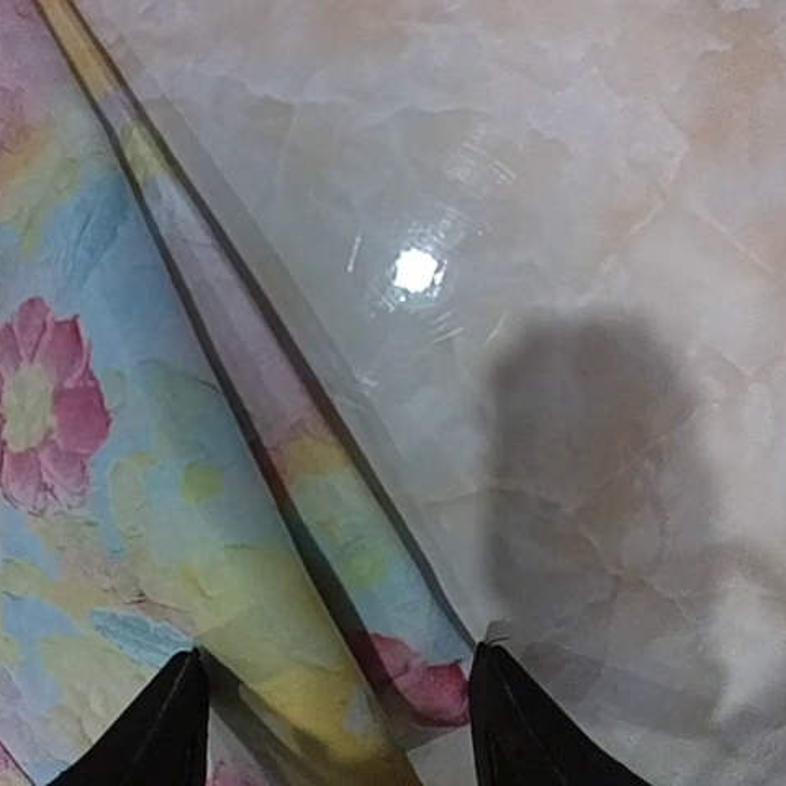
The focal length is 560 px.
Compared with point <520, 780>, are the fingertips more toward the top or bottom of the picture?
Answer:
Top.
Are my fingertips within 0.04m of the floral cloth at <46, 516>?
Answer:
Nope.
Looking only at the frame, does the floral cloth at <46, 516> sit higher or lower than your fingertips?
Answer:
Higher.
